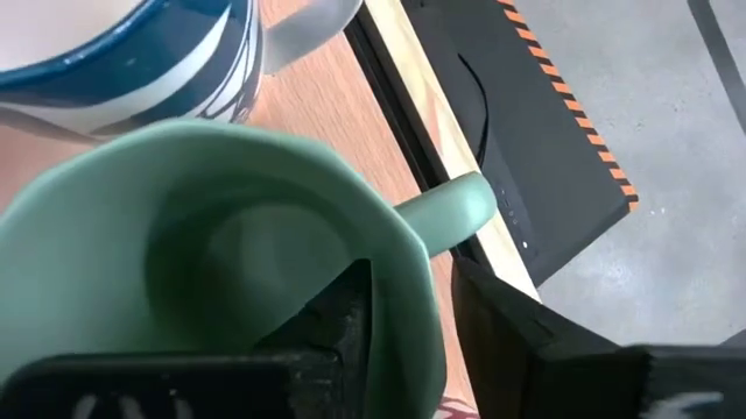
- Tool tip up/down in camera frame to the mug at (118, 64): Up.
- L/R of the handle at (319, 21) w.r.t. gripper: Left.
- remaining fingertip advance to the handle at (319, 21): 30 millimeters.
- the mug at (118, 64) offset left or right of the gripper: Left by 56 millimeters.
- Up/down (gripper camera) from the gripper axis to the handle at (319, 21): Up.
